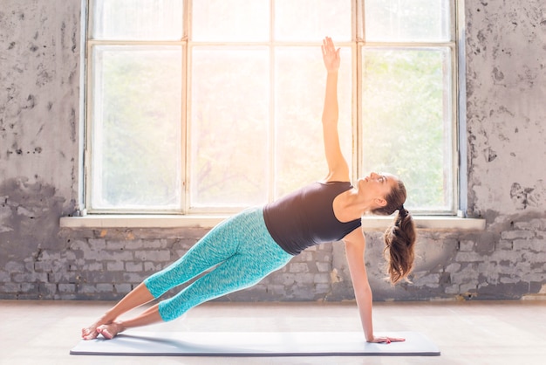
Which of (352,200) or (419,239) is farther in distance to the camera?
(419,239)

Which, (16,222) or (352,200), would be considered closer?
(352,200)

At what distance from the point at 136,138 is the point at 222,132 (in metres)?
0.74

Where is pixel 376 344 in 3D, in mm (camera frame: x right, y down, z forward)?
(552, 864, 2740)

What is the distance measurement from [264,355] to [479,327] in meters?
1.51

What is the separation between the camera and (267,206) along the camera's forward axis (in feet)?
9.26

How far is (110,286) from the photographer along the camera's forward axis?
409 centimetres

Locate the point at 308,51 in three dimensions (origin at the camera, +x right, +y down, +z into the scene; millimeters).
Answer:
(302, -1113, 4379)

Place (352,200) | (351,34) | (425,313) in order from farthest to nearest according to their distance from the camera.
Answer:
(351,34) > (425,313) > (352,200)

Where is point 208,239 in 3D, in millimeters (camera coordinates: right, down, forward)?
(-345, 307, 2760)

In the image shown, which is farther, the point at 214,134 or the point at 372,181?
the point at 214,134

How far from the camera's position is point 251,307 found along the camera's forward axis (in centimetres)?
388

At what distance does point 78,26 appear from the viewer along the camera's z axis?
421 cm

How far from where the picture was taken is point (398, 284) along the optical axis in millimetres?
4125

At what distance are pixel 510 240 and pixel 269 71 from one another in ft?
8.00

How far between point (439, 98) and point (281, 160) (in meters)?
1.47

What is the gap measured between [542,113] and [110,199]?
3.68 m

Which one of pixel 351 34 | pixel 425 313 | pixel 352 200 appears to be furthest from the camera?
pixel 351 34

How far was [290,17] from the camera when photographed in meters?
4.40

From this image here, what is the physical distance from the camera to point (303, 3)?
440 centimetres

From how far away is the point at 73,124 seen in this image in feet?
13.7

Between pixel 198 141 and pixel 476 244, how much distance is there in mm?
2449

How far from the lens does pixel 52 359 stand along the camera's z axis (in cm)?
252
